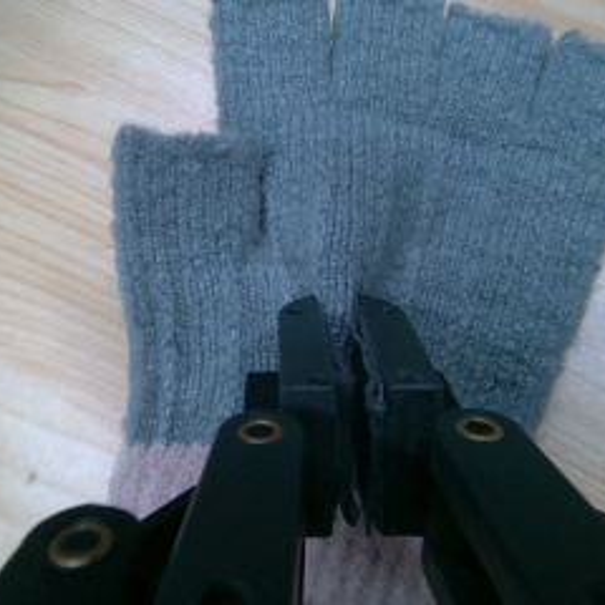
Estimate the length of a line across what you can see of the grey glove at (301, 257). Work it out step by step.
Real size ≈ 12.5 cm
Edges: (117, 257), (601, 257)
Apparent size = 601 − 117 = 484 px
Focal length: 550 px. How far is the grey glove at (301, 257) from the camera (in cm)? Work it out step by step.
Depth = focal length × real size / apparent size = 550 × 12.5 / 484 = 14.2 cm
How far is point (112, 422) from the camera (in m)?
0.17
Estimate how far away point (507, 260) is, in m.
0.14
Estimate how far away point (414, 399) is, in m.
0.08
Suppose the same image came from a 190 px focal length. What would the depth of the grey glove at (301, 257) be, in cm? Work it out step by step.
Depth = focal length × real size / apparent size = 190 × 12.5 / 484 = 4.9 cm
